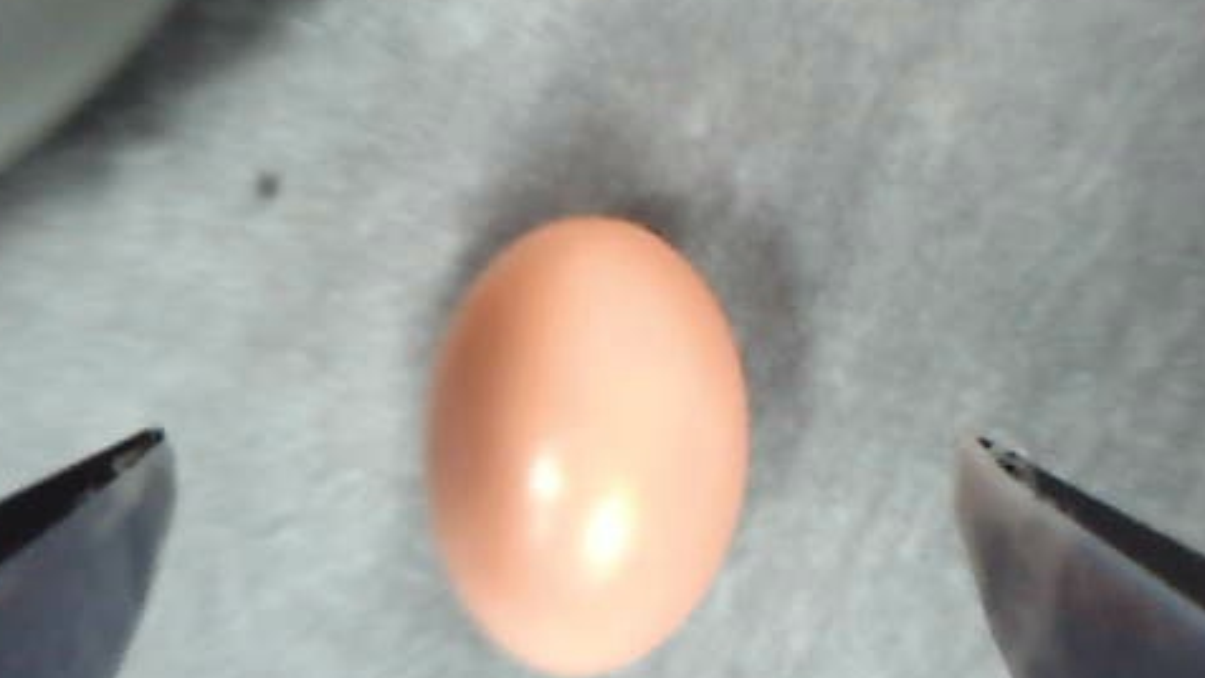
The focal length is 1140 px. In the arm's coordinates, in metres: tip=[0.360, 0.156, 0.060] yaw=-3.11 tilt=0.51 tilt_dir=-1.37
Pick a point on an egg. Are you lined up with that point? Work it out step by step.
Egg: at (588, 403)
Where the gripper would land: (591, 460)
Gap right in the picture ≈ -0.001 m
Gap up in the picture ≈ 0.007 m
Picture right, in the arm's axes = (cos(yaw), sin(yaw)) = (cos(-3.11), sin(-3.11)) = (-1.000, -0.032)
Picture up, in the arm's axes = (-sin(yaw), cos(yaw)) = (0.032, -1.000)
Move = gap right × picture right + gap up × picture up = -0.001 × (-1.000, -0.032) + 0.007 × (0.032, -1.000) = (0.001, -0.007) m
New position = tip + move = (0.360, 0.156) + (0.001, -0.007) = (0.361, 0.149) m
Distance to move = √(0.001² + (-0.007)²) = 0.007 m
Lined up (within 0.02 m)? 0.007 < 0.02, so yes
